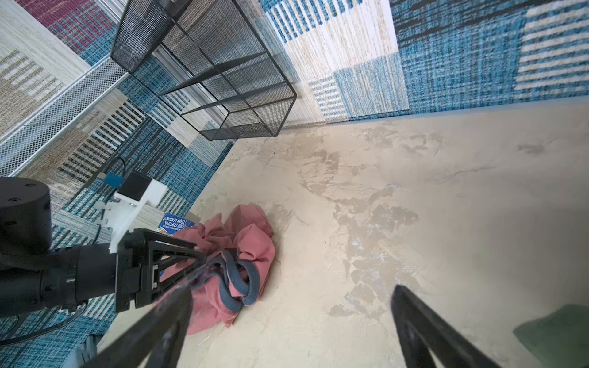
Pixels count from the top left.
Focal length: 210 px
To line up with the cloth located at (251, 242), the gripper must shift left.
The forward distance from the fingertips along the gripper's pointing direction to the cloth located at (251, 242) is 8.6 inches.
